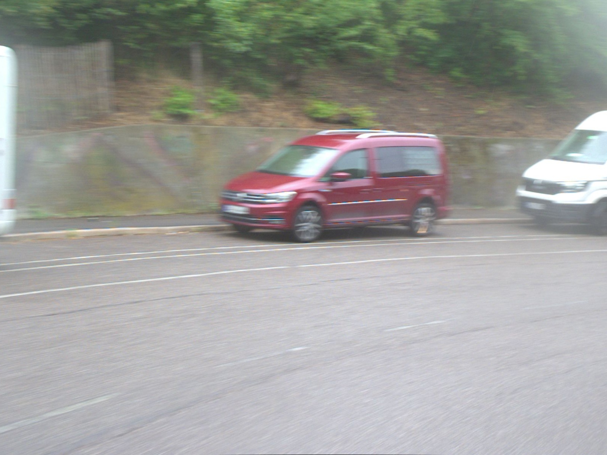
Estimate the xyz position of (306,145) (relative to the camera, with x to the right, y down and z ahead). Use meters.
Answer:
(0.05, -1.45, 23.23)

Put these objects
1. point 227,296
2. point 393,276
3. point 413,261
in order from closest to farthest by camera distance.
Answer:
point 227,296, point 393,276, point 413,261

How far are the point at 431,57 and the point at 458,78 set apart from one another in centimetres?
83

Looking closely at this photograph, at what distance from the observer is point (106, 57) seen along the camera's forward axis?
25277mm

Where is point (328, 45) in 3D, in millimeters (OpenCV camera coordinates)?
(593, -4326, 31096)

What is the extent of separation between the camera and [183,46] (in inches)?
1061

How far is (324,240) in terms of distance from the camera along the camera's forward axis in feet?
72.7

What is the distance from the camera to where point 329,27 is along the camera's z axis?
2810 cm

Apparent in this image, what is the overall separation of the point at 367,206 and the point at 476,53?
11.5 meters

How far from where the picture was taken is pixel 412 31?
2982cm

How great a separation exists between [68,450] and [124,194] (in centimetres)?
1738

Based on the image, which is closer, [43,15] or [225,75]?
[43,15]

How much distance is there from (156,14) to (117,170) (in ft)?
12.5

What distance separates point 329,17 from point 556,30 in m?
7.54

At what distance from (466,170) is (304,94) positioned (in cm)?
423

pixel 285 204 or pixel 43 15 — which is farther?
pixel 43 15

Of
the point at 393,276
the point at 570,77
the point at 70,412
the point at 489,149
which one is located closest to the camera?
the point at 70,412

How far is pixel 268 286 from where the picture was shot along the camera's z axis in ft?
52.9

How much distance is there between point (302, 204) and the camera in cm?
2155

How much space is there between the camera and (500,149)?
30.2 meters

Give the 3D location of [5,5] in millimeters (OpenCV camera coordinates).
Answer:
(-5180, -3838, 22681)

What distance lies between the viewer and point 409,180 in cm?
2338

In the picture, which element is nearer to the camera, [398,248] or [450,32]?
[398,248]
